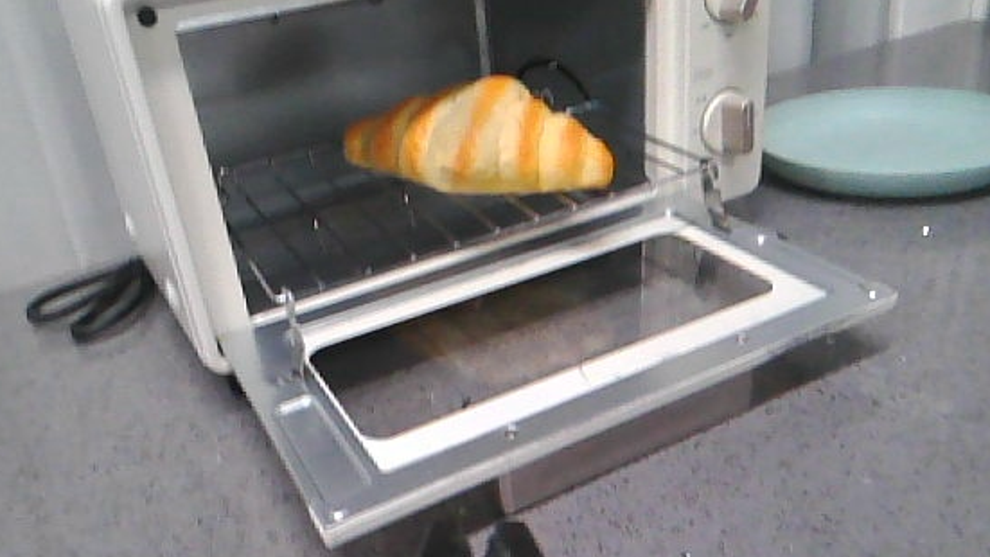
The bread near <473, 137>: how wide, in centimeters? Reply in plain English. The width of the bread near <473, 137> is 6.0 cm.
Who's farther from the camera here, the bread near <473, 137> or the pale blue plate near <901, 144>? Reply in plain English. As for the bread near <473, 137> and the pale blue plate near <901, 144>, the farther away is the pale blue plate.
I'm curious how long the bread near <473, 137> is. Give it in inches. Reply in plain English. At its longest, the bread near <473, 137> measures roughly 5.6 in.
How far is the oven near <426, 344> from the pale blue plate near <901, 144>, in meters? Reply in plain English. From the oven near <426, 344> to the pale blue plate near <901, 144> it is 0.422 m.
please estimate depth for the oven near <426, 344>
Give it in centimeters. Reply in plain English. Relative to the camera, the oven near <426, 344> sits at a depth of 49.2 cm.
